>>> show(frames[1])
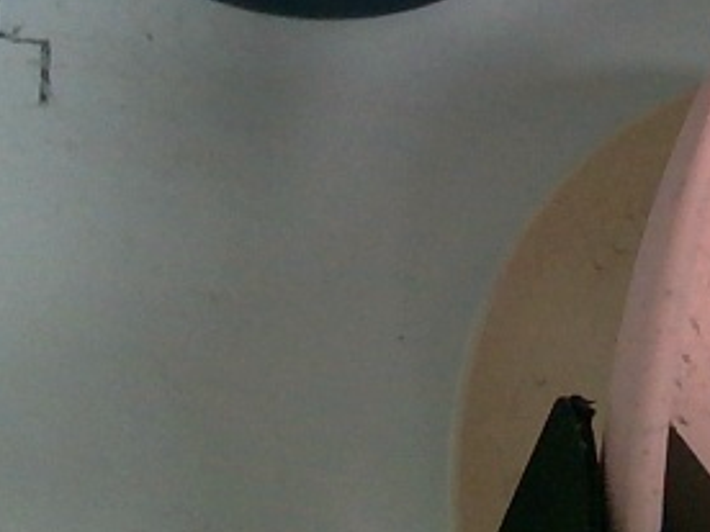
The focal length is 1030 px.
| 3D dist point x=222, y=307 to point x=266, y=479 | 0.042 m |
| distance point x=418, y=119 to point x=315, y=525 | 0.108 m |
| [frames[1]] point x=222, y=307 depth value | 0.247 m |
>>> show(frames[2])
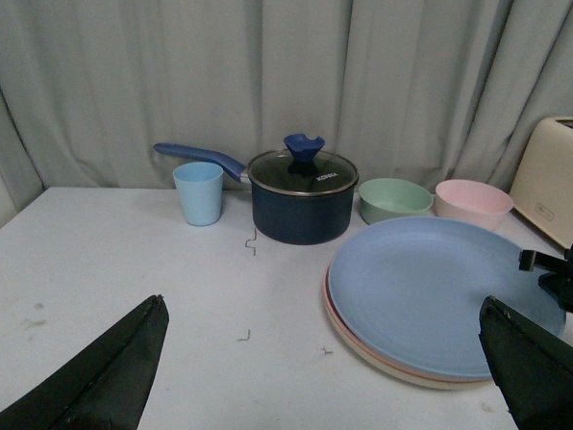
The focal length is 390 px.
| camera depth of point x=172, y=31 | 0.542 m |
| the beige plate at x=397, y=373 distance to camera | 0.361 m |
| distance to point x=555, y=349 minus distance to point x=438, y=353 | -0.314 m |
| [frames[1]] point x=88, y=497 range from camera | 0.228 m |
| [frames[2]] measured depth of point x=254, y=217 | 0.605 m |
